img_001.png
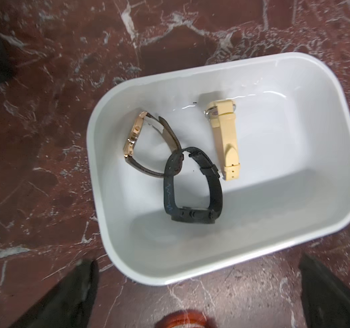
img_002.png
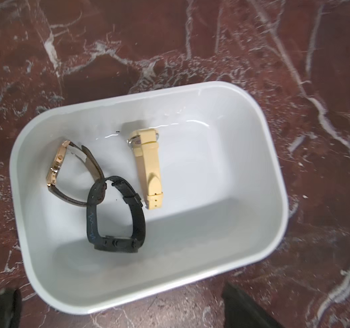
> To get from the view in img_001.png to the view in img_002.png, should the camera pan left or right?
Right.
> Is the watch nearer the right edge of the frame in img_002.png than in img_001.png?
No.
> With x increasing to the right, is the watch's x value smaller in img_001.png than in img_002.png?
No.
